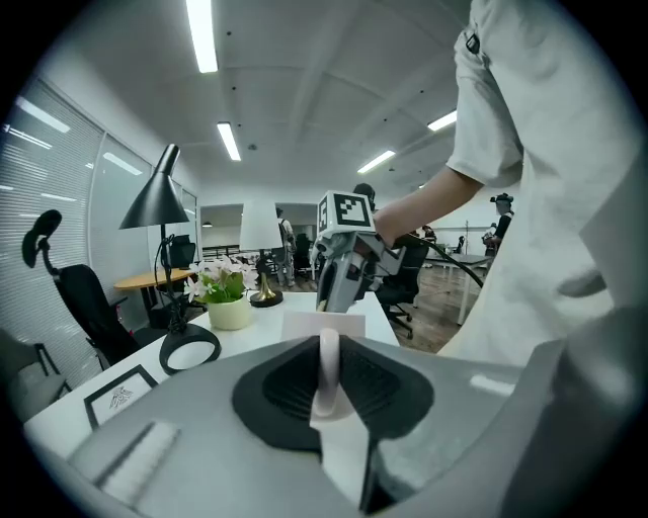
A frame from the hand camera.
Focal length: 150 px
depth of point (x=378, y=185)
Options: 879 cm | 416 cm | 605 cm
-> 416 cm
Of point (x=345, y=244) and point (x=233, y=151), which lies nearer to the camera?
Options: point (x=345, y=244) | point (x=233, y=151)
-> point (x=345, y=244)
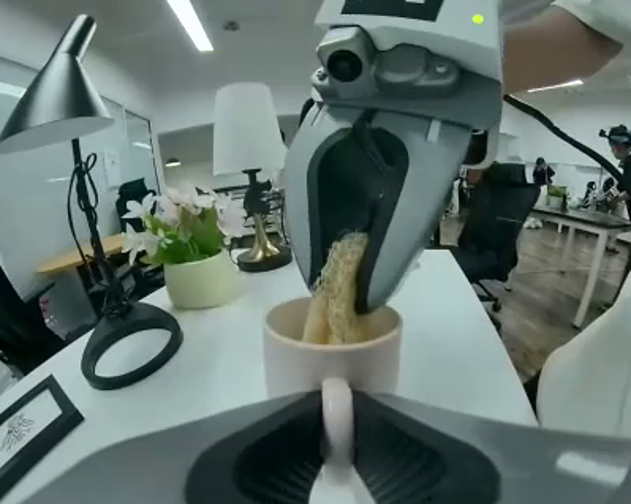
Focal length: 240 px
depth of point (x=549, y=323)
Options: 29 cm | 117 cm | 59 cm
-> 117 cm
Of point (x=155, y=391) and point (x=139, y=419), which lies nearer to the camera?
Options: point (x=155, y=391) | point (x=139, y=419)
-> point (x=139, y=419)
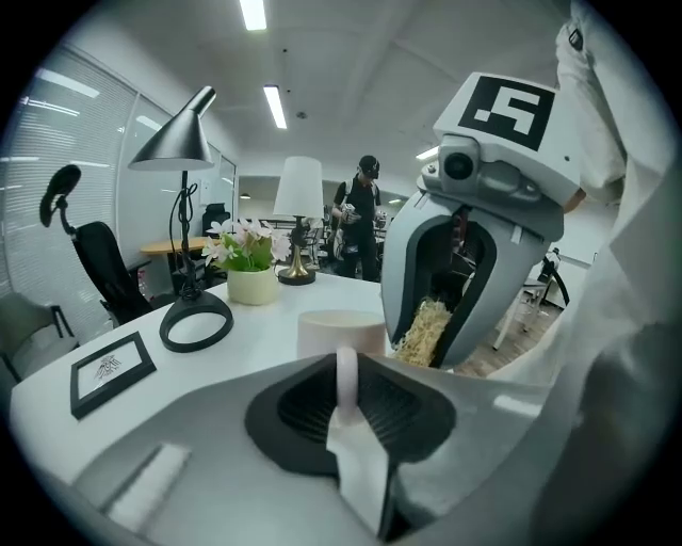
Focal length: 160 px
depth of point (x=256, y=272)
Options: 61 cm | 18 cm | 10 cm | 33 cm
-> 33 cm
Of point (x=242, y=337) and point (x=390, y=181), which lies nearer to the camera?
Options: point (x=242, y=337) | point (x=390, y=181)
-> point (x=242, y=337)
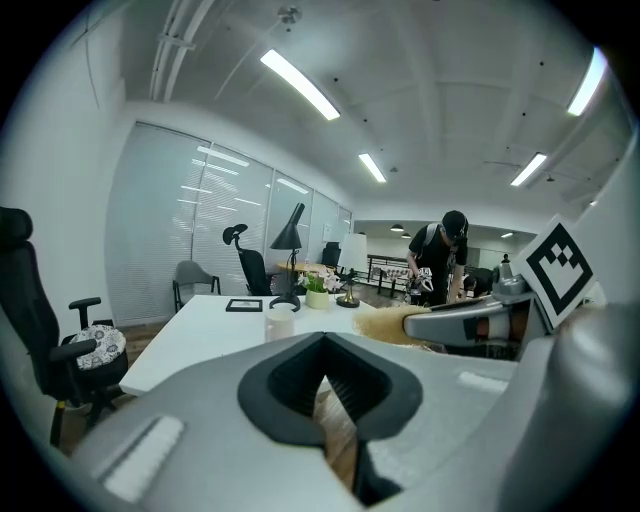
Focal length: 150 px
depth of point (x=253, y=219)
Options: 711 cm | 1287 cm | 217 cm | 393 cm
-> 217 cm
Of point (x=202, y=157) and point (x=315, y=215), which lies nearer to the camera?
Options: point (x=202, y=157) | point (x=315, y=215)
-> point (x=202, y=157)
